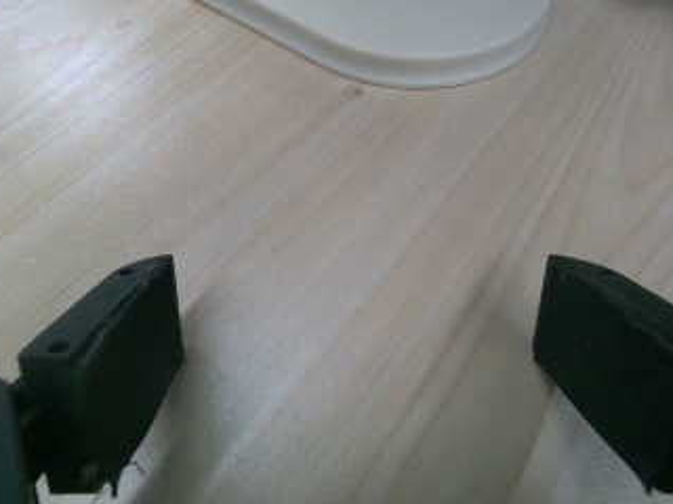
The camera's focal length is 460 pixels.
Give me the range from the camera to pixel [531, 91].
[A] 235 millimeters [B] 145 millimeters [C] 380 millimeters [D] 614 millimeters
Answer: [B] 145 millimeters
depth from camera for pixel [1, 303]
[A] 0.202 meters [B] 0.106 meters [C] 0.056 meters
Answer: [B] 0.106 meters
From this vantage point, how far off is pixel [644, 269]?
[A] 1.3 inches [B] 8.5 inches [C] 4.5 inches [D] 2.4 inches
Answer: [C] 4.5 inches
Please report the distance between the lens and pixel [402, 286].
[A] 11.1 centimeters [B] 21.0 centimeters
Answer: [A] 11.1 centimeters
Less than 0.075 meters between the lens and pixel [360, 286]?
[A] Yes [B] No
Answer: [B] No
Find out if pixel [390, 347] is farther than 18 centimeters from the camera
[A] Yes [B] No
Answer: [B] No
